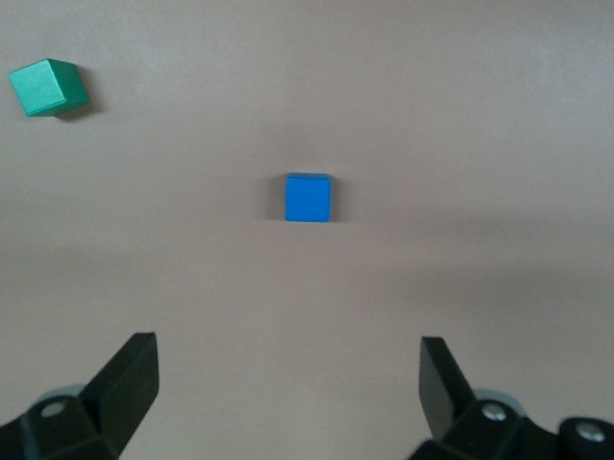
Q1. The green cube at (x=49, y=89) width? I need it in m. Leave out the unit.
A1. 0.068

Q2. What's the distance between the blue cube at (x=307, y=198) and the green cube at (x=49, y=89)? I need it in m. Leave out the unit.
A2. 0.301

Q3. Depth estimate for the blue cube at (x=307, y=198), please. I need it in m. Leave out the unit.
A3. 0.496

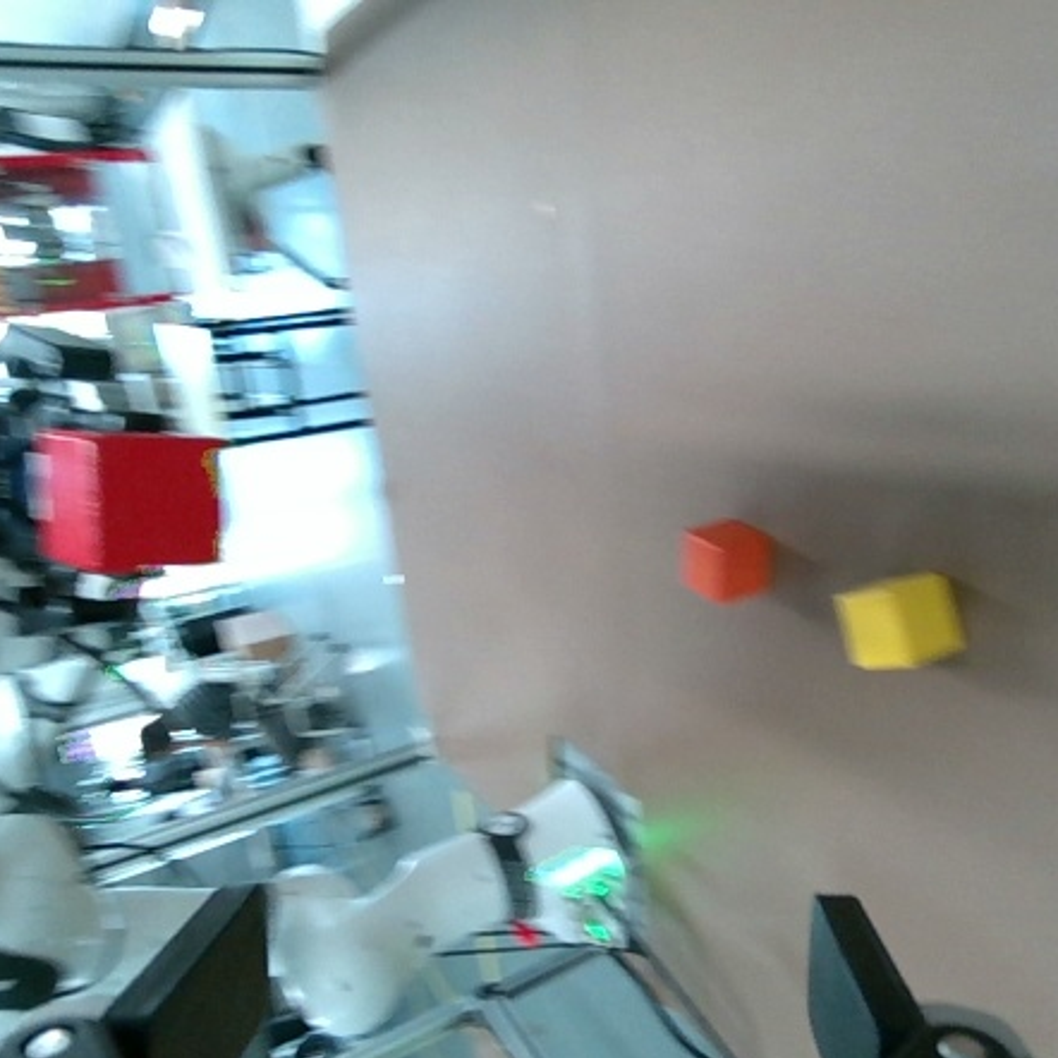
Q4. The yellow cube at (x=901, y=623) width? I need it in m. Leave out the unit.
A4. 0.074

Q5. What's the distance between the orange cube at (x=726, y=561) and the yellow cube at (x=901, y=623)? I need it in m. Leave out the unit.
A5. 0.181

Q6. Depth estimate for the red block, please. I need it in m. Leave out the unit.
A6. 0.363

